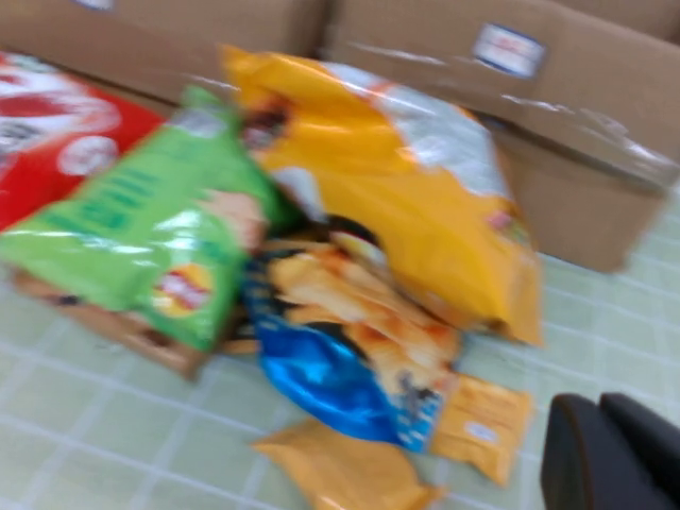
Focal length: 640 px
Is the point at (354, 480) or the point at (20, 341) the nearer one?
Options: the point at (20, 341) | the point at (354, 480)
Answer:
the point at (354, 480)
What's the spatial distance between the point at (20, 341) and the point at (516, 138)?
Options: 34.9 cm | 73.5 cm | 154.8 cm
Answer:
34.9 cm
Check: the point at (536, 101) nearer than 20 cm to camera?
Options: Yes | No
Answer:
No
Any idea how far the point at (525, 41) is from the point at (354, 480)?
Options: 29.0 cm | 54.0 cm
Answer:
29.0 cm
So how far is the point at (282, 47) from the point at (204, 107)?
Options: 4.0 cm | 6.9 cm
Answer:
6.9 cm
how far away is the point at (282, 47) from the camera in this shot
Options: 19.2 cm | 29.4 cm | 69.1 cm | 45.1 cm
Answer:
45.1 cm
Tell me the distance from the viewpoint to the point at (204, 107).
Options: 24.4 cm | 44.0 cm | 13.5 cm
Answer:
44.0 cm
